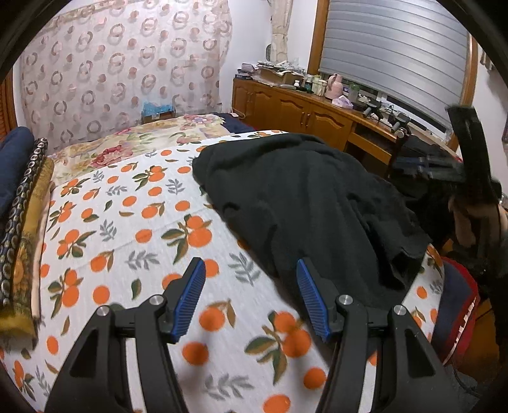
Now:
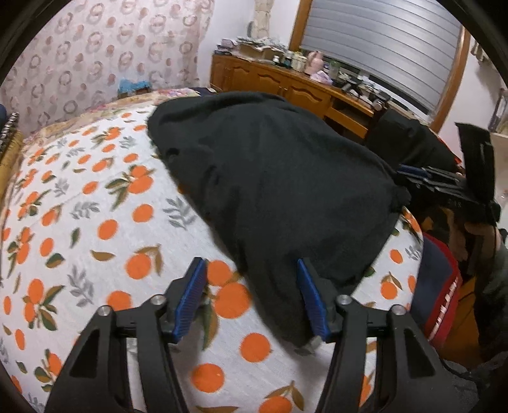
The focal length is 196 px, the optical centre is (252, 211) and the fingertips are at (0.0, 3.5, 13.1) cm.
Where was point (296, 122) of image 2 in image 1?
[339, 171]
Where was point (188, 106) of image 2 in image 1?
[236, 153]
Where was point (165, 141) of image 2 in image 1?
[220, 192]
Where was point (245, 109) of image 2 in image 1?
[291, 156]
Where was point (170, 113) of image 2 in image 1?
[220, 161]
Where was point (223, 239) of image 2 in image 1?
[290, 293]
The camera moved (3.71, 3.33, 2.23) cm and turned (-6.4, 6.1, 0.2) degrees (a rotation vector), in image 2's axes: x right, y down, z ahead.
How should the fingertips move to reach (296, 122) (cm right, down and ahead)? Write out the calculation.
Same point in image 1: (339, 171)
Lens distortion: too large to triangulate
Estimated depth ≈ 23.3 cm
Right of the camera ≈ 5.8 cm
Down from the camera ≈ -11.7 cm
From the fingertips = (right, down, depth) − fingertips = (5.8, -11.7, 23.3) − (0.0, 3.5, 13.1) = (5.8, -15.2, 10.2) cm
Between the fingers? no
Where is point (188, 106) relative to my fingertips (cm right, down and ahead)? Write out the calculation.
Same point in image 1: (236, 153)
Lens distortion: too large to triangulate
Estimated depth ≈ 23.1 cm
Right of the camera ≈ -8.9 cm
Down from the camera ≈ -14.5 cm
From the fingertips = (right, down, depth) − fingertips = (-8.9, -14.5, 23.1) − (0.0, 3.5, 13.1) = (-8.9, -18.0, 10.0) cm
Between the fingers? no
